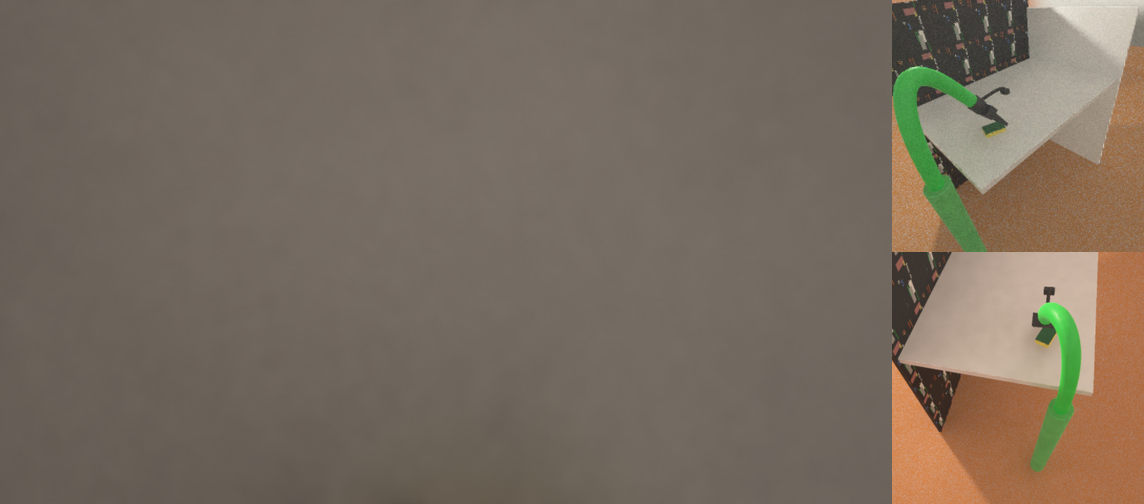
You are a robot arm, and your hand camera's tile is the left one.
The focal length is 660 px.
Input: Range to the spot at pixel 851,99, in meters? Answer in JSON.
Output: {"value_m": 0.147}
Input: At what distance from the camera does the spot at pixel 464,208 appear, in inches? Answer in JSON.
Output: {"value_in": 5.4}
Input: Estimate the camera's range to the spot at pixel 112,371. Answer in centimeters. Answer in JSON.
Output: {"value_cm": 12.9}
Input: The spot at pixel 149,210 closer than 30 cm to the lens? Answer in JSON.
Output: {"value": true}
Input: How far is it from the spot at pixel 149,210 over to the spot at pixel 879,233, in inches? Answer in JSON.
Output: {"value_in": 6.2}
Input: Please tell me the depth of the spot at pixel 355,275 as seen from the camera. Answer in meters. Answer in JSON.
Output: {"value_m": 0.134}
